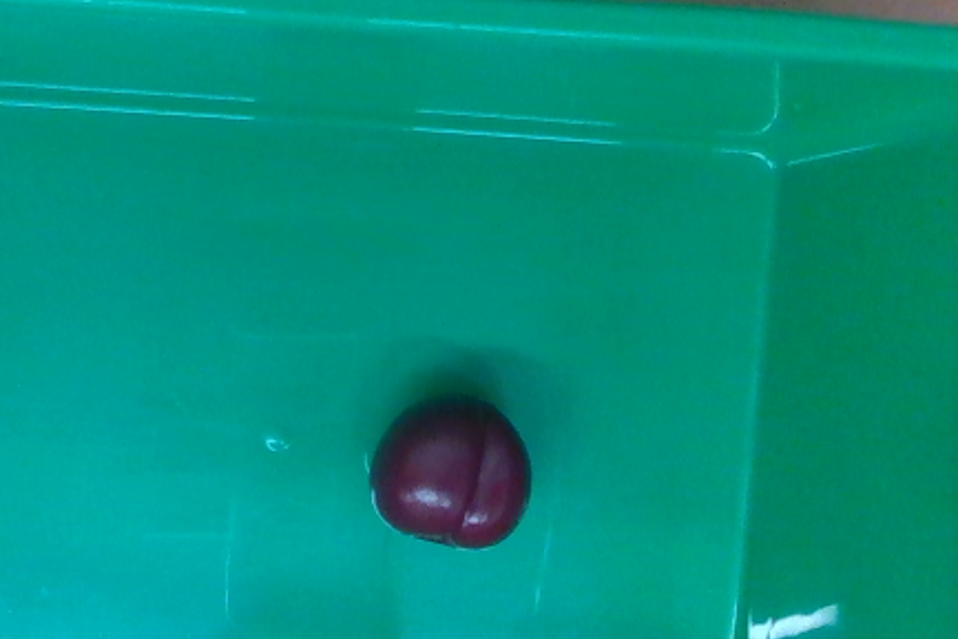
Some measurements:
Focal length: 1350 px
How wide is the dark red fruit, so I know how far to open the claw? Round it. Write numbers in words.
two inches

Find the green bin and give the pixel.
(275, 32)

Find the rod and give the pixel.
can't see any rod

